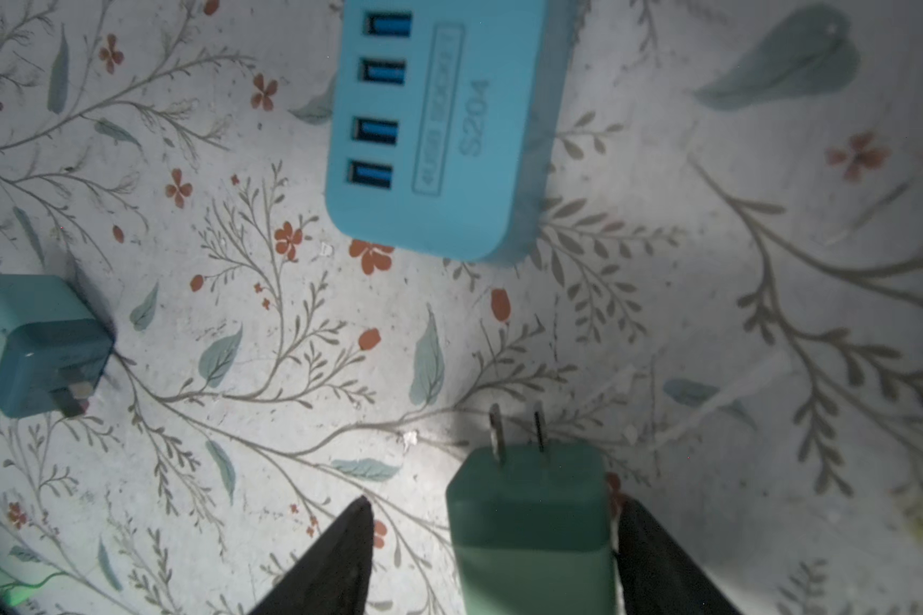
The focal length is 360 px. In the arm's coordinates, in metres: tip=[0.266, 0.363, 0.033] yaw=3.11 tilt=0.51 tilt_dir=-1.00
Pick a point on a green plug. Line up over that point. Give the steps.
Green plug: pixel (528, 534)
Where the gripper would land: (491, 519)
Error right in the image ≈ 0.010 m
Error up in the image ≈ 0.001 m
Image right, in the arm's axes = (cos(yaw), sin(yaw)) = (cos(3.11), sin(3.11)) = (-1.000, 0.032)
Image up, in the arm's axes = (-sin(yaw), cos(yaw)) = (-0.032, -1.000)
Move = error right × image right + error up × image up = 0.010 × (-1.000, 0.032) + 0.001 × (-0.032, -1.000) = (-0.010, -0.001) m
New position = tip + move = (0.266, 0.363) + (-0.010, -0.001) = (0.256, 0.362) m
Distance to move = √((-0.010)² + (-0.001)²) = 0.010 m
Lined up already (within 0.02 m)? 0.010 < 0.02, so yes
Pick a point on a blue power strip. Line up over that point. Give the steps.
Blue power strip: pixel (446, 128)
Where the gripper would land: (491, 519)
Error right in the image ≈ -0.008 m
Error up in the image ≈ 0.090 m
Image right, in the arm's axes = (cos(yaw), sin(yaw)) = (cos(3.11), sin(3.11)) = (-1.000, 0.032)
Image up, in the arm's axes = (-sin(yaw), cos(yaw)) = (-0.032, -1.000)
Move = error right × image right + error up × image up = -0.008 × (-1.000, 0.032) + 0.090 × (-0.032, -1.000) = (0.005, -0.090) m
New position = tip + move = (0.266, 0.363) + (0.005, -0.090) = (0.271, 0.273) m
Distance to move = √(0.005² + (-0.090)²) = 0.090 m
Lined up already (within 0.02 m)? 0.090 ≥ 0.02, so no
